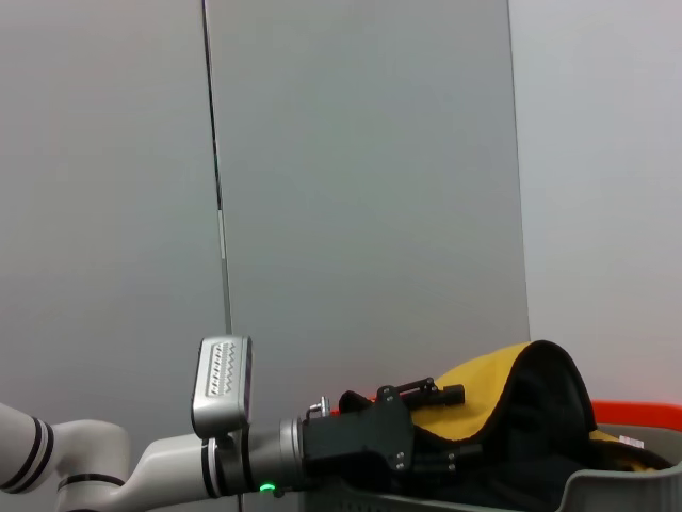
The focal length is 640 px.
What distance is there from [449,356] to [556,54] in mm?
417

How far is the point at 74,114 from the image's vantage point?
73.9cm

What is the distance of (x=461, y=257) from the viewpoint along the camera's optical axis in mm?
890

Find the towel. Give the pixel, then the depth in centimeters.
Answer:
(485, 389), 55.2 centimeters

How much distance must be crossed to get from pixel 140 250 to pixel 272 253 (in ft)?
0.52

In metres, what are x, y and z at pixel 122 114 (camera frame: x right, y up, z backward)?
(-0.263, 0.166, -0.755)

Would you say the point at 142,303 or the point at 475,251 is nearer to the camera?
the point at 142,303

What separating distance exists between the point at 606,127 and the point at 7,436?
687 millimetres

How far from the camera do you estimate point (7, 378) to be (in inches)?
28.24

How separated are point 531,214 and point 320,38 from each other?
1.221 feet

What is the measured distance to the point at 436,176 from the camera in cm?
87.6

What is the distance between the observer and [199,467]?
51.2cm

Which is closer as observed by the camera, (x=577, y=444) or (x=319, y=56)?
(x=577, y=444)

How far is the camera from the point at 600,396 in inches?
31.64

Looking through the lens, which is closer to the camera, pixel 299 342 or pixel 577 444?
pixel 577 444

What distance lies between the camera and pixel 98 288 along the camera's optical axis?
75.0 cm

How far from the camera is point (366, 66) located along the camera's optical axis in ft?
2.76

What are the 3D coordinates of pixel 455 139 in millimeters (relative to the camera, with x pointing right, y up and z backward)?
(147, 162, -884)
